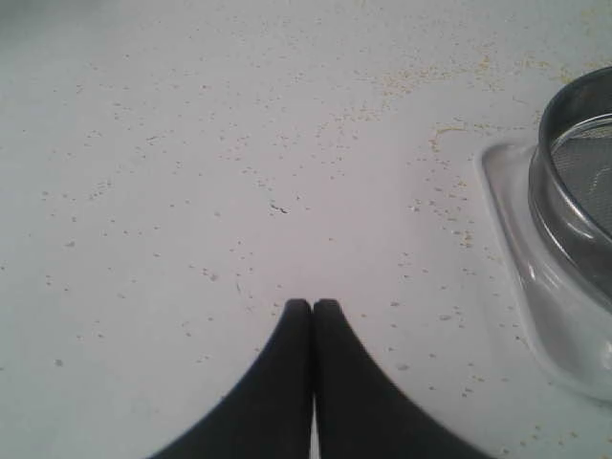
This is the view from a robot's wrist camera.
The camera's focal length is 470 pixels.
> What's the distance from my viewpoint to point (275, 55) (inches)? Round it.
19 inches
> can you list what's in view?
a round mesh sieve, a clear plastic tray, a dark gripper tip and a pale surface with scattered specks.
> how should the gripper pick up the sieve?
grip it by the rim, and keep off the mesh.
> How far away does point (537, 152) sit from the point where this was shot (inches)? Round it.
11 inches
> Is the sieve near (563, 200) at less than 20 inches from the camera? (Y/N)
Y
> Please verify whether the lens is less than 9.8 inches from point (175, 18). (Y/N)
N
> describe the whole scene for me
a pale, worn-looking surface fills most of the view, dotted with dark specks and some yellowish crumbs toward the top right. on the right, a round sieve with a dark mesh sits on a clear plastic tray, both cut off by the edge of the photo. a dark, pointed gripper tip pokes in from the bottom.
